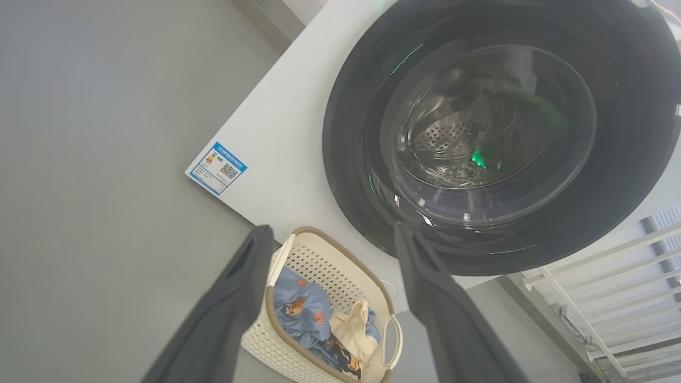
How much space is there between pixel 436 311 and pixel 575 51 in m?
0.435

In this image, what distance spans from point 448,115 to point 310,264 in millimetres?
388

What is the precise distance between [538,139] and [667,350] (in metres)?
2.626

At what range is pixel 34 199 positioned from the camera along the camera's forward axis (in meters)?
0.397

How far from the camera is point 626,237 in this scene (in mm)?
1438

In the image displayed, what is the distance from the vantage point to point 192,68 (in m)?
0.759

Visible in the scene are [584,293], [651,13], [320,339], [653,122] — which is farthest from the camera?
[584,293]

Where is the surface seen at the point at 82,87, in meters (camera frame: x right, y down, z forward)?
(-0.453, -0.182, 0.521)

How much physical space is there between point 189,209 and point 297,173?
0.213m

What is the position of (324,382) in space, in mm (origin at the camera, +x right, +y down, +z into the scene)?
(-25, 302, 498)

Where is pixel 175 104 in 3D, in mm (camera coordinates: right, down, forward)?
(-356, -186, 657)

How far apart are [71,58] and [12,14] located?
112mm

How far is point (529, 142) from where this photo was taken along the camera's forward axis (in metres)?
0.477

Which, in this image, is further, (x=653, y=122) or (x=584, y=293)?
(x=584, y=293)

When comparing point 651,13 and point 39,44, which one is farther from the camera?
point 39,44

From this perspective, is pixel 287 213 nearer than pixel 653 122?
No

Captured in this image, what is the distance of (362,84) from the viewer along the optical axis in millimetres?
396

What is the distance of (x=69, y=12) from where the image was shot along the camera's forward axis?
57.0 cm

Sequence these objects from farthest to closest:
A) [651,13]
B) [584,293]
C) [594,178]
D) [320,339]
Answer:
[584,293], [320,339], [594,178], [651,13]

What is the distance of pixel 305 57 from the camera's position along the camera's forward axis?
40.7 centimetres

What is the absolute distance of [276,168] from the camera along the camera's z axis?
0.530 m

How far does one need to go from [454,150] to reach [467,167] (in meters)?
0.042

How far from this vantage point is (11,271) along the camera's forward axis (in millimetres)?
348
